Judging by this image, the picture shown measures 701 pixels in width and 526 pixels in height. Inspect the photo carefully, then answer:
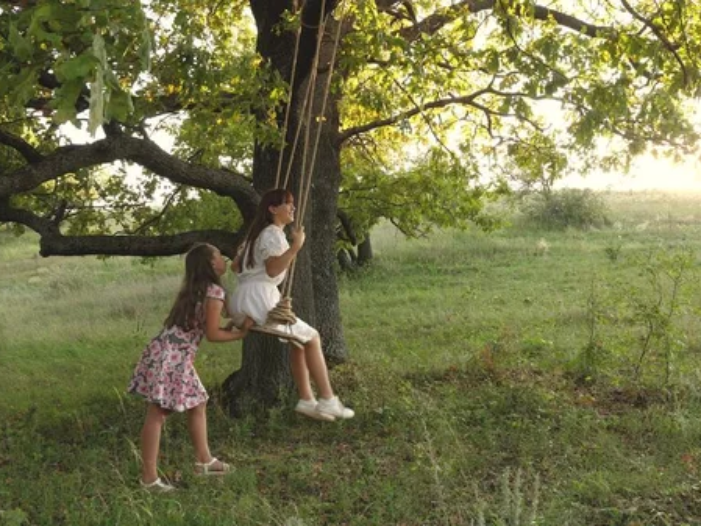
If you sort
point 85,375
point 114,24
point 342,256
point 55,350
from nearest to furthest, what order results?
point 114,24 < point 85,375 < point 55,350 < point 342,256

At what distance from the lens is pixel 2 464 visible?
28.7 feet

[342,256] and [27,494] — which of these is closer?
[27,494]

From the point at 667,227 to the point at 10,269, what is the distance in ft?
85.9

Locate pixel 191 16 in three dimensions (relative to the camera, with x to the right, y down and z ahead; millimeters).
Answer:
(-2106, -3268, 11406)

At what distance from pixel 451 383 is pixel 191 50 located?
5.03m

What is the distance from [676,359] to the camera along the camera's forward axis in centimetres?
1044

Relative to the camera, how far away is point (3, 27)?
5.33m

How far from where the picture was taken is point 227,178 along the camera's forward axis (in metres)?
9.37

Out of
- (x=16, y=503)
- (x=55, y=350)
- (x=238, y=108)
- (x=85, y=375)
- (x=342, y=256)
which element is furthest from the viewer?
(x=342, y=256)

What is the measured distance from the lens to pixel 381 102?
1061cm

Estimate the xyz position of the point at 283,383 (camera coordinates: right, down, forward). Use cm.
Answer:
(-77, 139, 988)

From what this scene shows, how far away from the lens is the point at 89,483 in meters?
7.73

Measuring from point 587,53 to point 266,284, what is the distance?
212 inches

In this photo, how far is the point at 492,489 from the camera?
7.18 m

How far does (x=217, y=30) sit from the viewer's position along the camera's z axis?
14.2 m

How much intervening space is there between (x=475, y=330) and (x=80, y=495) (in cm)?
857

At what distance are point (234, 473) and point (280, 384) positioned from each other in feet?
7.19

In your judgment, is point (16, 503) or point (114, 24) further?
point (16, 503)

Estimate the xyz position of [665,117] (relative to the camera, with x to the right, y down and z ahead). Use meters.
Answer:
(3.70, -1.70, 9.87)

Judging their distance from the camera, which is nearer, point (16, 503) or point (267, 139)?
point (16, 503)

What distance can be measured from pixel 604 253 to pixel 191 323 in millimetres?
19051

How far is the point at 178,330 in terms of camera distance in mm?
7193
